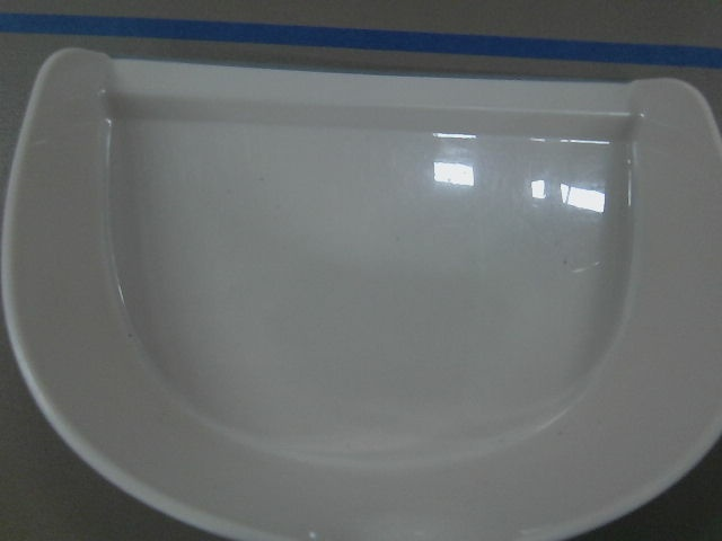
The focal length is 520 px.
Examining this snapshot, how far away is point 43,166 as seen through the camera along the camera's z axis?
196 mm

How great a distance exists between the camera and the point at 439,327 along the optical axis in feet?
0.66

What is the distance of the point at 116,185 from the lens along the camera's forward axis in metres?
0.21

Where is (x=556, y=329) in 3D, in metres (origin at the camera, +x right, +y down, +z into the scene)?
(0.076, 0.022, 0.205)

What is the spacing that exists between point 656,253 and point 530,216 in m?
0.05

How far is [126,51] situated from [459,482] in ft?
0.73

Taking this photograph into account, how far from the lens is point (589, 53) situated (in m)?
0.23

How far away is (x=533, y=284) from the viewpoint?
0.21 m

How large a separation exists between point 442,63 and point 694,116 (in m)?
0.10

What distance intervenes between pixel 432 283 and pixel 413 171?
0.05 m

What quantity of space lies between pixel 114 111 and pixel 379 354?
149 mm

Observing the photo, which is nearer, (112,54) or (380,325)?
(380,325)

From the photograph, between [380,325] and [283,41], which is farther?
[283,41]

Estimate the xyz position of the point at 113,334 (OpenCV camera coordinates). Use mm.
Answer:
(-93, 23, 197)

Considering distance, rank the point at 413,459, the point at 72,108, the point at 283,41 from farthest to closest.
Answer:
the point at 283,41, the point at 72,108, the point at 413,459

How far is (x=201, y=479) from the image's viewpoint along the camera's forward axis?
0.16m

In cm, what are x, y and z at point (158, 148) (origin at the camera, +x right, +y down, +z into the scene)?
(-8.3, -5.2, 21.6)

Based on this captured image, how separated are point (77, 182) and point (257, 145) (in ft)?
0.23

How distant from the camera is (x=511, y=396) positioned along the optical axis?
0.20m

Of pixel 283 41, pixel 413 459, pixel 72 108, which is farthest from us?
pixel 283 41

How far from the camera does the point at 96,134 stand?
21.5 centimetres

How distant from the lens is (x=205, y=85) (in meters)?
0.22

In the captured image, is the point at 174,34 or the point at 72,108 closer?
the point at 72,108
